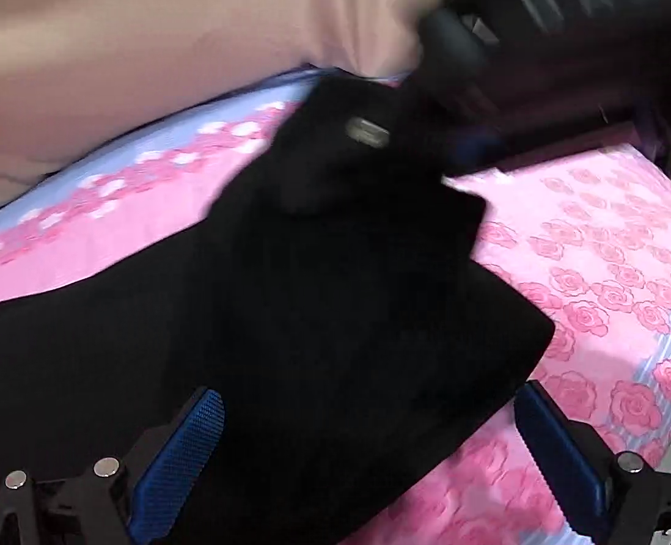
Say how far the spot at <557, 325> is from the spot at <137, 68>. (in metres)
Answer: roughly 0.52 metres
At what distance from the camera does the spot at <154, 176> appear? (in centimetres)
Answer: About 39 centimetres from the camera.
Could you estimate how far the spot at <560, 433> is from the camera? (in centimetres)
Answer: I'd say 8 centimetres.
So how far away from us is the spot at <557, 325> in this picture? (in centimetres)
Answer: Close to 19 centimetres.
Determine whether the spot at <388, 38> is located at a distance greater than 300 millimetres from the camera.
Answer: Yep.
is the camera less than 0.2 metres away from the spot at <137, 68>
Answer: Nope.
